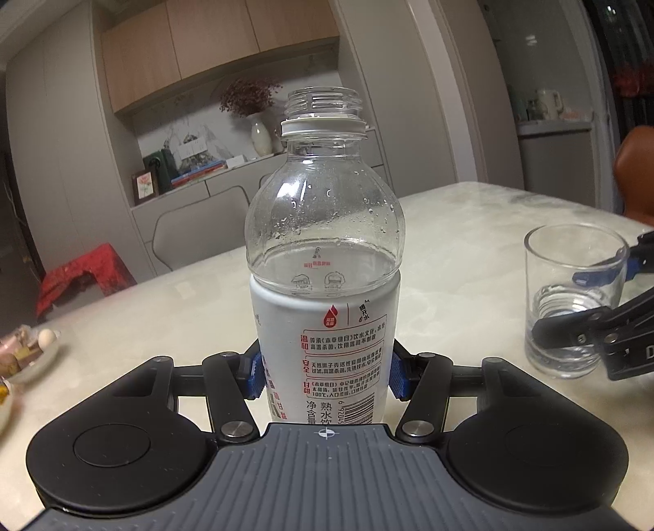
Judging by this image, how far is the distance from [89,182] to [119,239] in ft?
1.137

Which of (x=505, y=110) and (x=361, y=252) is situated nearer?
(x=361, y=252)

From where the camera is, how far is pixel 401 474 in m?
0.046

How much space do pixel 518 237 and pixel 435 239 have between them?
123 mm

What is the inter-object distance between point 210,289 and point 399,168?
3.904 feet

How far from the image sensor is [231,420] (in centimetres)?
6.5

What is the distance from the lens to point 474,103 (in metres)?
1.108

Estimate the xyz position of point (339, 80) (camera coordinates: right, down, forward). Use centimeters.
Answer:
(6.4, -108.9, 153.1)

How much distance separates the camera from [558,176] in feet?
4.746

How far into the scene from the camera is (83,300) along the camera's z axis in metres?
0.937

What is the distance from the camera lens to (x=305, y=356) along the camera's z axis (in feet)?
0.297

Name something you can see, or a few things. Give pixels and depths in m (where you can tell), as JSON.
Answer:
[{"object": "tumbler", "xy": [572, 302], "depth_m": 0.125}, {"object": "clear plastic bottle", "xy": [325, 262]}, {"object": "orange chair", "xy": [635, 171]}]

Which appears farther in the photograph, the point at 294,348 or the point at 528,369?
the point at 528,369

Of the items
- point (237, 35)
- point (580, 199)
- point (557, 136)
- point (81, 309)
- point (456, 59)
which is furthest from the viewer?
point (580, 199)

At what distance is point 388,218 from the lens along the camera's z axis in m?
0.088

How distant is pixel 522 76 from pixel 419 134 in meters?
1.283

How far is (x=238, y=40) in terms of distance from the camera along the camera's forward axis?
115.3 centimetres

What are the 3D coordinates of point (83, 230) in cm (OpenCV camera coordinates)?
(-127.1, -20.4, 121.2)
